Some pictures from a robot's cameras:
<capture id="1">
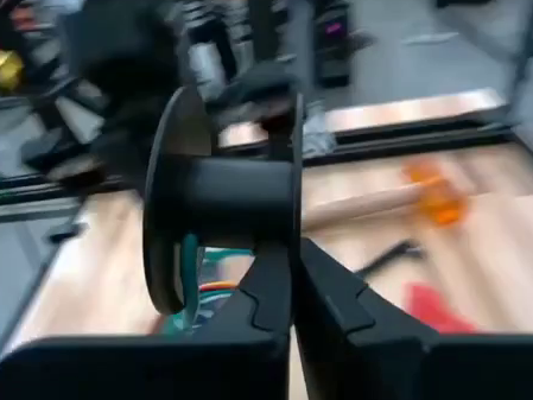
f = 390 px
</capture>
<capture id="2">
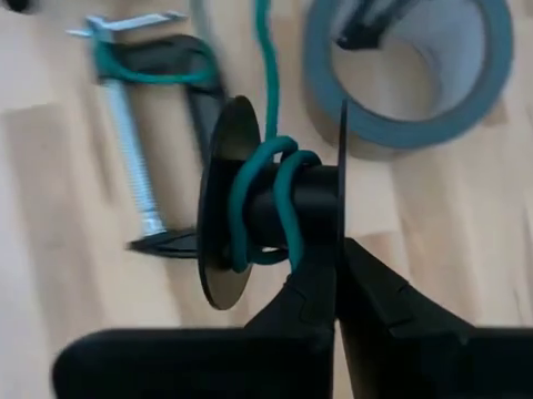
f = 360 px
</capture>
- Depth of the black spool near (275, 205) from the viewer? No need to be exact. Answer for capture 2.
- Approx. 4 inches
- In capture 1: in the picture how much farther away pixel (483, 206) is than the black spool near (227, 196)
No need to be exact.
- Approx. 17 inches
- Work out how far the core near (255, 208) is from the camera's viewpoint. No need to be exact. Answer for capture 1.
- Approx. 4 inches
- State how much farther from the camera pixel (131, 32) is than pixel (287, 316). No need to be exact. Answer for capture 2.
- Approx. 8 inches
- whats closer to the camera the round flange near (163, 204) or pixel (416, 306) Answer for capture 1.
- The round flange near (163, 204)
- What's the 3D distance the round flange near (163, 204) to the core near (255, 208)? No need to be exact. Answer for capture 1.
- Approx. 1 inch
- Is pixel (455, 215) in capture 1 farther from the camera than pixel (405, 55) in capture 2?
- Yes
